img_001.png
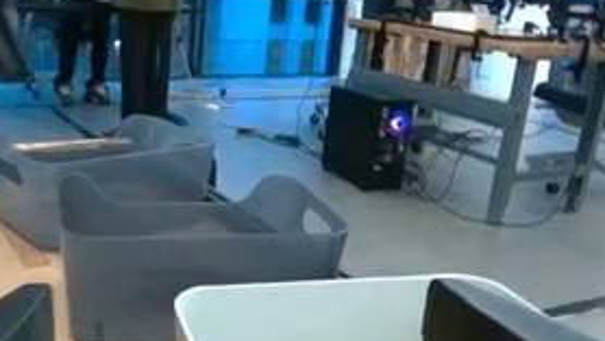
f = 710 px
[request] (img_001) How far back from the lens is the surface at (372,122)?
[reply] Approximately 3.23 meters.
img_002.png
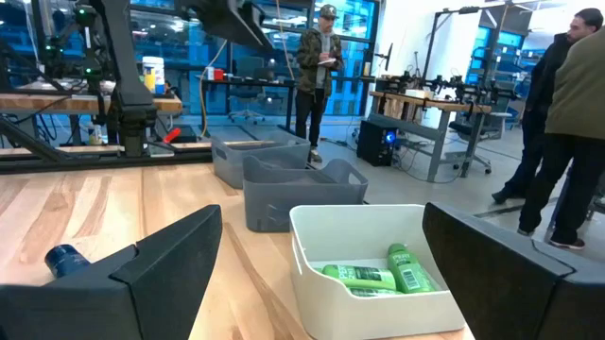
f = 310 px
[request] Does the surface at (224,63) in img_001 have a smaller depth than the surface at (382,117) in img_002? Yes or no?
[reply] No.
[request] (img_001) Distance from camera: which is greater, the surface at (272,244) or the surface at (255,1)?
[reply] The surface at (255,1).
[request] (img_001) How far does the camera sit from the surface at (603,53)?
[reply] Approximately 2.89 meters.
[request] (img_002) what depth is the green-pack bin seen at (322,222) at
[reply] Approximately 0.38 meters.
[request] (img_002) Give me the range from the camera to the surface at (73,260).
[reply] Approximately 0.33 meters.
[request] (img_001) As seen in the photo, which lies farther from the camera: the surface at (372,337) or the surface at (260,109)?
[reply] The surface at (260,109).
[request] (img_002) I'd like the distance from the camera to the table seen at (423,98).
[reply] Approximately 2.68 meters.
